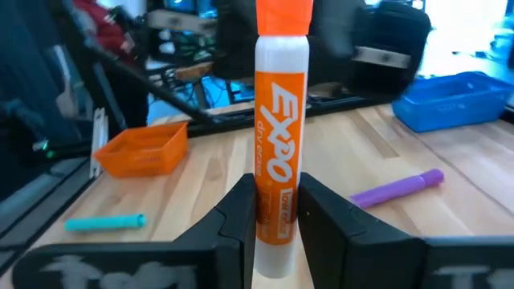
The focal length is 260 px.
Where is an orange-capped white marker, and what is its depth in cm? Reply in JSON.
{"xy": [284, 14], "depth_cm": 7.2}
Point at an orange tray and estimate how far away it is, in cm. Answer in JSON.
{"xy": [145, 152], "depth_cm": 45.7}
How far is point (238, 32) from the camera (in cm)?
15.3
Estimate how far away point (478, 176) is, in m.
0.316
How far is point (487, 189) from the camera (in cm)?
29.4
